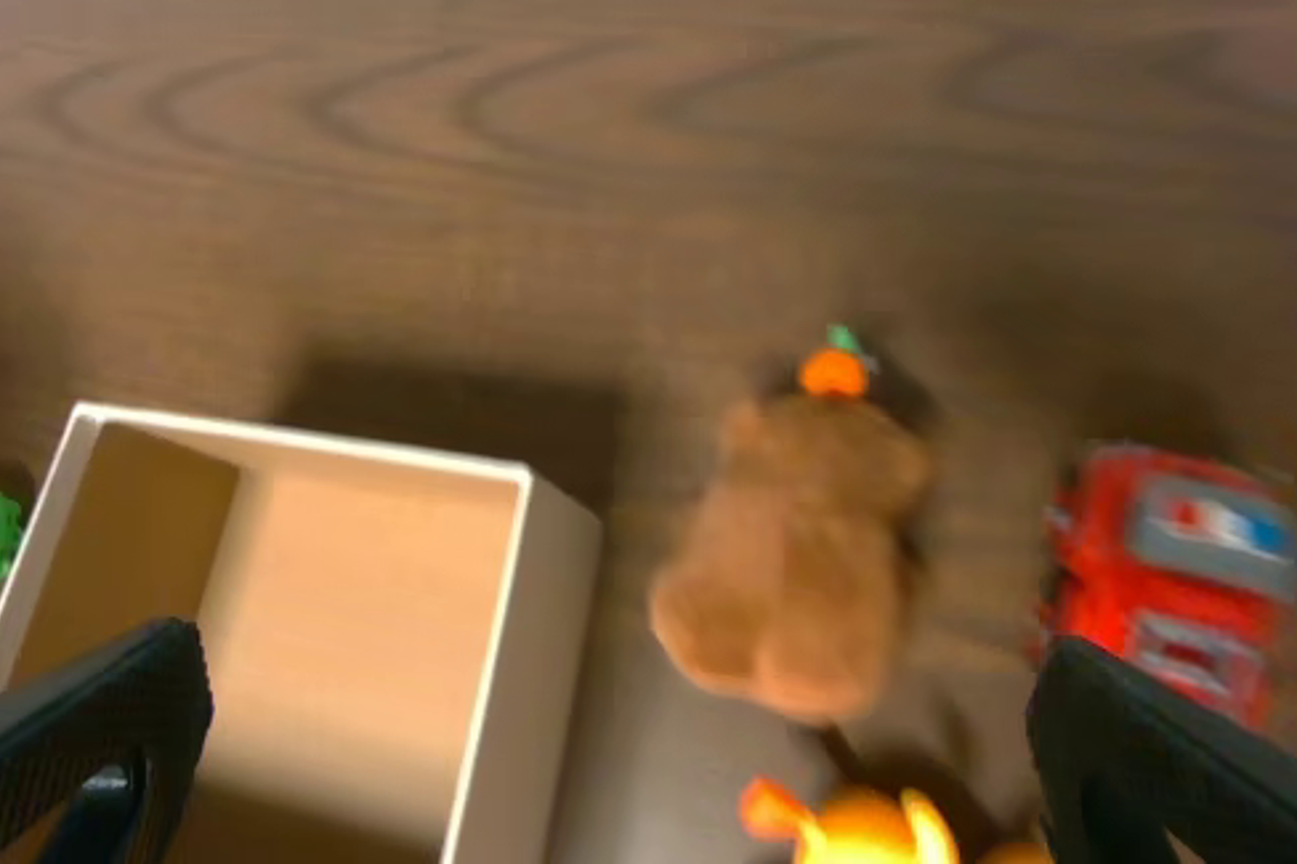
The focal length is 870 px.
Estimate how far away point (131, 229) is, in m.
0.476
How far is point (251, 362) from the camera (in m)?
0.429
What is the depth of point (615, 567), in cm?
35.4
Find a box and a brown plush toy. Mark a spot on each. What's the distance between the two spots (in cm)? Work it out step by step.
Box: at (376, 567), depth: about 37.8 cm
Brown plush toy: at (777, 594), depth: about 27.2 cm
Offset in the image plane: about 15.5 cm
Depth offset = 37.8 - 27.2 = 10.6 cm
Distance = sqrt(offset in the image plane^2 + depth offset^2) = sqrt(15.5^2 + 10.6^2) = 18.8 cm
